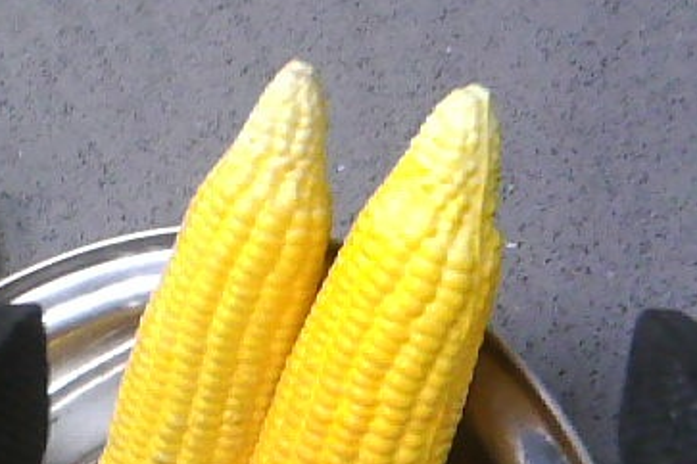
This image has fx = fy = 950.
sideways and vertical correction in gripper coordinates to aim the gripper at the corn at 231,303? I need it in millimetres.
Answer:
Left by 27 millimetres, down by 52 millimetres.
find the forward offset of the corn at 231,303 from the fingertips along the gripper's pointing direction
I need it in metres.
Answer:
0.105 metres.
